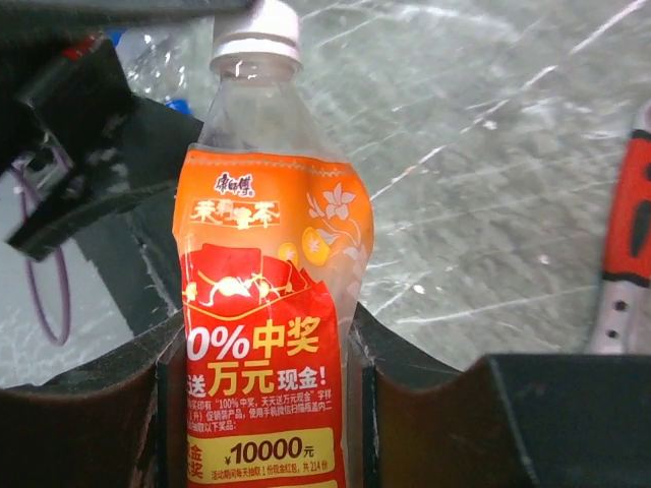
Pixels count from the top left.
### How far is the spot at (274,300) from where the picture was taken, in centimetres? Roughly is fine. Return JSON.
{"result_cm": 10}

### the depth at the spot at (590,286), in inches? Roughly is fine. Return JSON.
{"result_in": 13}

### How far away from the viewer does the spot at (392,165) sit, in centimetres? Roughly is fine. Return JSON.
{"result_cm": 38}

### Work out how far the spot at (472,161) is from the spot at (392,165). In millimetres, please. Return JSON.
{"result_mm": 63}

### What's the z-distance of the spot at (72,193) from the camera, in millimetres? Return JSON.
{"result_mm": 199}

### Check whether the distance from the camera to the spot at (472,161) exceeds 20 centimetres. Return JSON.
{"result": true}

